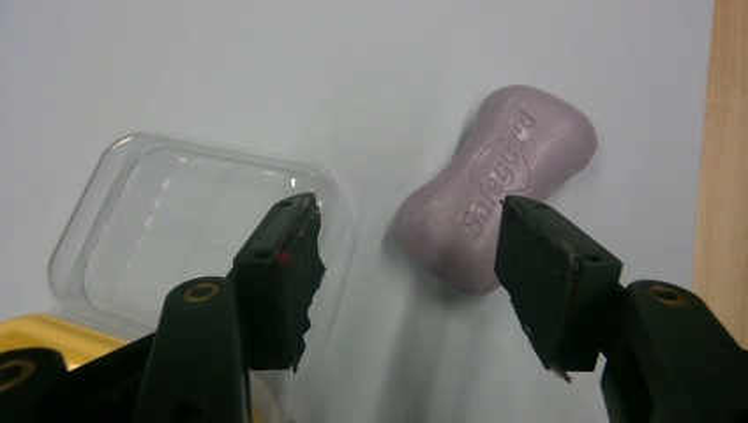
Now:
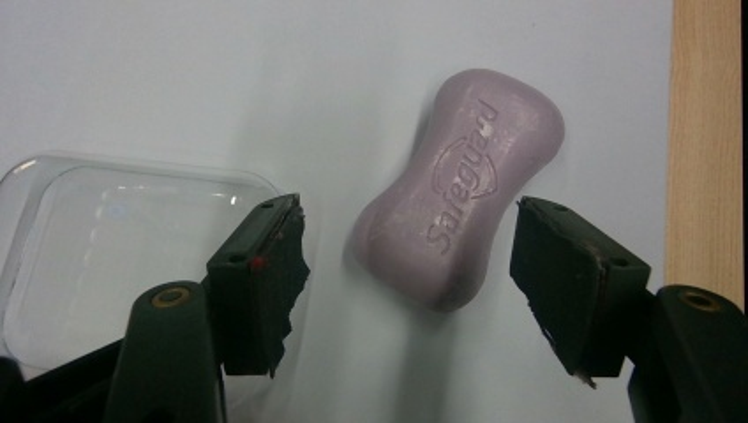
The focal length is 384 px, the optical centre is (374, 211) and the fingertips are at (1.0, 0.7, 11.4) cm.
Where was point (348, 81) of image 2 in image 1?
[403, 90]
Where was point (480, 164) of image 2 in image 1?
[515, 163]
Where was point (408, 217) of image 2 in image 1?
[446, 203]
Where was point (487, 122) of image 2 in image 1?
[524, 128]
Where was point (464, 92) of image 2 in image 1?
[506, 102]
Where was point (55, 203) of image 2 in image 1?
[141, 175]
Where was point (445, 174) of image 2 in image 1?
[482, 169]
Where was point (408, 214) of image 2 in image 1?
[446, 200]
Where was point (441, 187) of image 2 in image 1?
[478, 180]
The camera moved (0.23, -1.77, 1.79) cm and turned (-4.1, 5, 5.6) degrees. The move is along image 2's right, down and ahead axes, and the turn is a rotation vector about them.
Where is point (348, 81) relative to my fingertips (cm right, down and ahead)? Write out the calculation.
Match in image 1: (403, 90)
Lens distortion: small
Corrected for the turn = (403, 90) rotated by (4.1, -5, -5.6) degrees = (356, 59)
Disparity in y = 59 − 81 = -22 px
Pixels from centre = 59 − 211 = -152 px
Depth = (focal length × move down − pixels from centre × move ahead) ÷ disparity = (384 × (-1.77) − (-152) × 1.79) ÷ (-22) = (-679.68 − (-272.08)) ÷ (-22) = -407.6 ÷ (-22) = 18.5 cm
Right of the camera = (x − centre x) × depth ÷ focal length = (348 − 374) × 18.5 ÷ 384 = -1.3 cm
Down from the camera = (y − centre y) × depth ÷ focal length = (81 − 211) × 18.5 ÷ 384 = -6.3 cm
From the fingertips = (right, down, depth) − fingertips = (-1.3, -6.3, 18.5) − (1.0, 0.7, 11.4) = (-2.3, -7.0, 7.1) cm
Between the fingers? no
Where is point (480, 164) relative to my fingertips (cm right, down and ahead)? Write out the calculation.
Match in image 1: (515, 163)
Lens distortion: small
Corrected for the turn = (515, 163) rotated by (4.1, -5, -5.6) degrees = (473, 125)
Disparity in y = 125 − 164 = -39 px
Pixels from centre = 125 − 211 = -86 px
Depth = (focal length × move down − pixels from centre × move ahead) ÷ disparity = (384 × (-1.77) − (-86) × 1.79) ÷ (-39) = (-679.68 − (-153.94)) ÷ (-39) = -525.74 ÷ (-39) = 13.5 cm
Right of the camera = (x − centre x) × depth ÷ focal length = (480 − 374) × 13.5 ÷ 384 = 3.7 cm
Down from the camera = (y − centre y) × depth ÷ focal length = (164 − 211) × 13.5 ÷ 384 = -1.7 cm
From the fingertips = (right, down, depth) − fingertips = (3.7, -1.7, 13.5) − (1.0, 0.7, 11.4) = (2.7, -2.4, 2.1) cm
Between the fingers? no
